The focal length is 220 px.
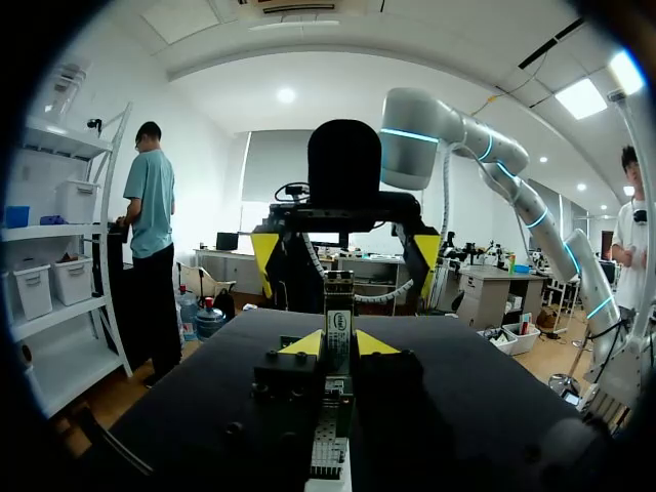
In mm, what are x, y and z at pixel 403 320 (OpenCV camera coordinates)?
(197, 210, 609)

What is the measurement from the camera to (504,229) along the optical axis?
251.1cm

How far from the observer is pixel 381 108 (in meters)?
2.124

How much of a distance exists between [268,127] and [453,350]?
3.402 metres

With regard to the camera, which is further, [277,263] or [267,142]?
[267,142]

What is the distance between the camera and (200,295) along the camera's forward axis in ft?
5.526

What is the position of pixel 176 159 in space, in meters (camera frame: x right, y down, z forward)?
(-1.792, -1.015, 1.738)

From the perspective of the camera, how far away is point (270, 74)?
149.9cm

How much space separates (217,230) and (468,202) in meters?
3.810

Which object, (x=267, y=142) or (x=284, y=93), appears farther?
(x=267, y=142)

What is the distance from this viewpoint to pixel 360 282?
267.2 centimetres

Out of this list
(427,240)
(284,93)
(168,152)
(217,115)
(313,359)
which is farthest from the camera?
(217,115)

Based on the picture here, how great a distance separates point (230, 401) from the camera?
0.752 feet

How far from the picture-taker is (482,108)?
1.569 meters

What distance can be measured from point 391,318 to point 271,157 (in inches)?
118.46

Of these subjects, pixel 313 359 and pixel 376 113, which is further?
pixel 376 113

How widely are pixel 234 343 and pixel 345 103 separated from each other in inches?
101.72

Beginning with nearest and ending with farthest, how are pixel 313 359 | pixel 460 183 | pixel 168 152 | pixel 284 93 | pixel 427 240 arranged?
pixel 313 359, pixel 427 240, pixel 168 152, pixel 284 93, pixel 460 183

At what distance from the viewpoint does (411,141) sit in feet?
0.902

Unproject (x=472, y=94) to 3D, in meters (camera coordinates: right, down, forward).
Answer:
(1.347, -1.572, 1.426)

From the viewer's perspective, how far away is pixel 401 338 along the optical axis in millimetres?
488

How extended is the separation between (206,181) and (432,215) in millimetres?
3207

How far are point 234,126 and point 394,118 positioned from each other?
3.287m
